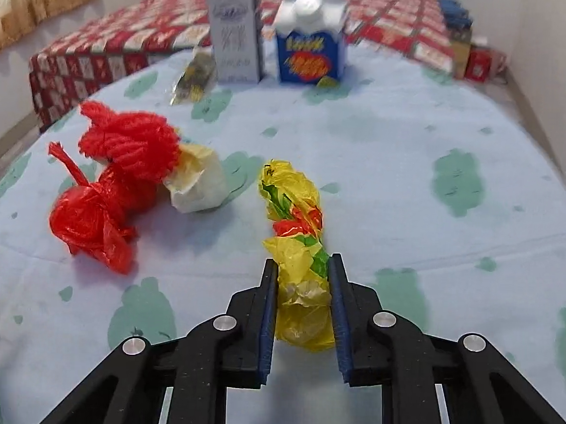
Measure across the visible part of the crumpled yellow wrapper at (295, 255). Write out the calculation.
Physical size ≈ 2.1 cm
Edges: (273, 258), (326, 251)
Apparent size = sqrt((326 - 273)^2 + (258 - 251)^2) = 53 px
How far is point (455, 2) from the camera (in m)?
1.628
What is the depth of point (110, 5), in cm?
179.3
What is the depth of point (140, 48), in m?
0.595
